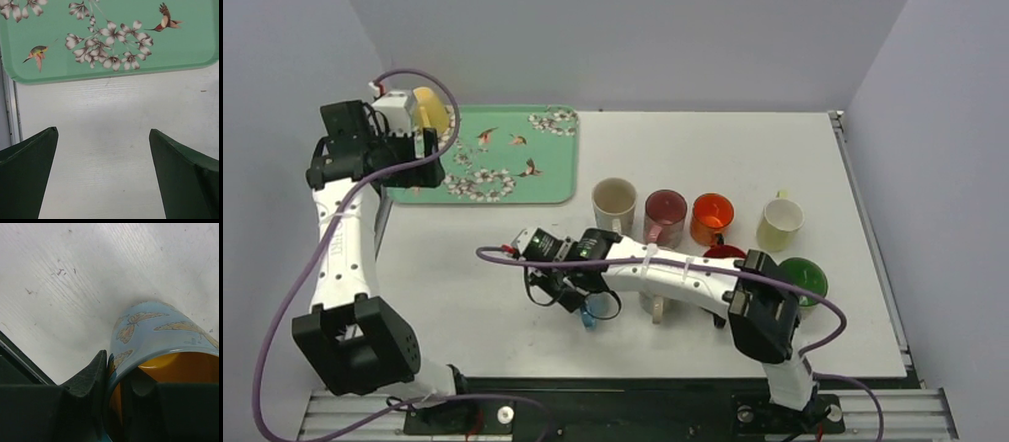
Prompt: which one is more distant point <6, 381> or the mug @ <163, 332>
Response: point <6, 381>

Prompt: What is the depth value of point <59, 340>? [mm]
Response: 234 mm

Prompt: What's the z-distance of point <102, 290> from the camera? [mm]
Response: 208 mm

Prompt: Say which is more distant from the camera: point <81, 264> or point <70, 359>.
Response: point <70, 359>

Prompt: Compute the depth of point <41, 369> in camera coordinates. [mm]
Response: 253 mm

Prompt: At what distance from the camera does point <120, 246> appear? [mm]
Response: 188 mm

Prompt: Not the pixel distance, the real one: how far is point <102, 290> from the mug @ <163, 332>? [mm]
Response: 118 mm

